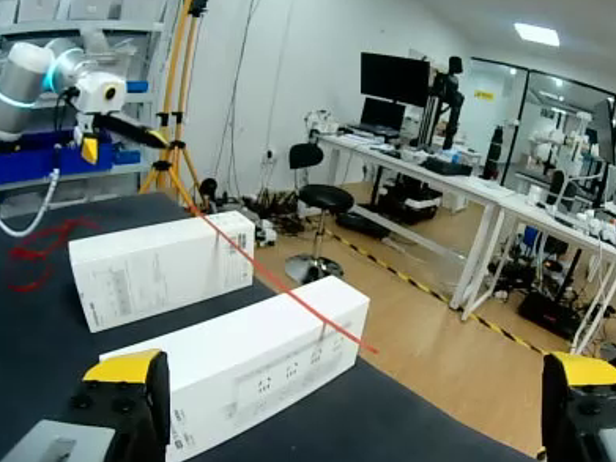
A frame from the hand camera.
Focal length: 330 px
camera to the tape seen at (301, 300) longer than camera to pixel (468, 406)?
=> nope
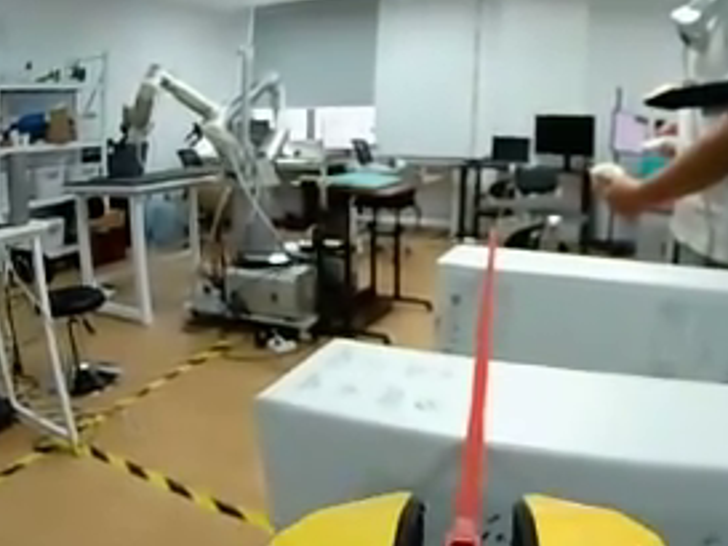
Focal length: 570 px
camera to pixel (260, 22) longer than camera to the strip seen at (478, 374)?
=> yep
